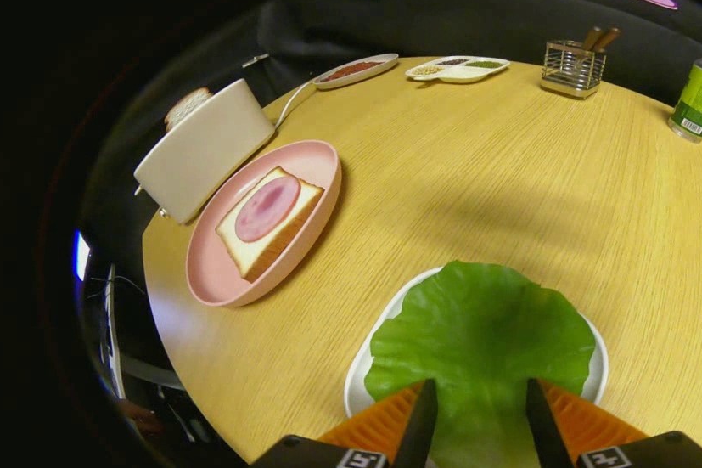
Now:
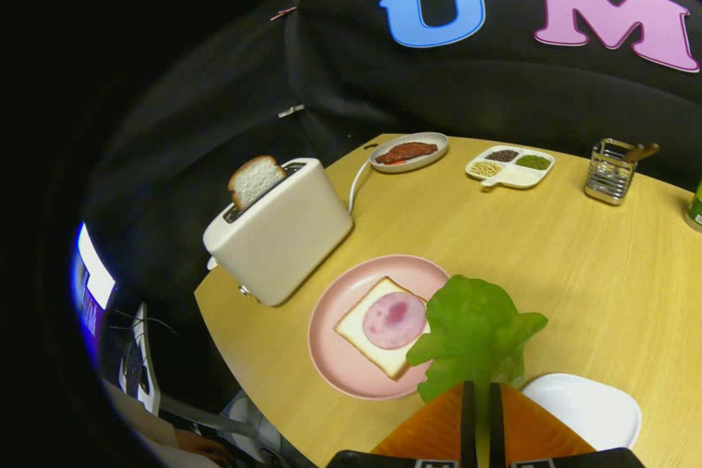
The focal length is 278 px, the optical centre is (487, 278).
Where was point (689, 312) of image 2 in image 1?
[679, 216]
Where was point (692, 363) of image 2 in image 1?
[688, 285]
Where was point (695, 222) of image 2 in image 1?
[681, 127]
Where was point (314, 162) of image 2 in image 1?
[240, 80]
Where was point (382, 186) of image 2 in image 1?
[318, 100]
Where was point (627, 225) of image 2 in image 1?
[593, 119]
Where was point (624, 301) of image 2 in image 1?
[578, 186]
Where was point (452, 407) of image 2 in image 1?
on the gripper
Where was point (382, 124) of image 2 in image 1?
[341, 58]
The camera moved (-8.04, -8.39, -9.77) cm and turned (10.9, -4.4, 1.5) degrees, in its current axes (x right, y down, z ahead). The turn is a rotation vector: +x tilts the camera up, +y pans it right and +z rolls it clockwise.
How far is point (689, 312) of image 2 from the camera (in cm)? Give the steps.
Match in image 1: (679, 216)
Lens distortion: too large to triangulate
Estimated depth ≈ 29.7 cm
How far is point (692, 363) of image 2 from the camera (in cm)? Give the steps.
Match in image 1: (688, 285)
Lens distortion: too large to triangulate
Estimated depth ≈ 25.6 cm
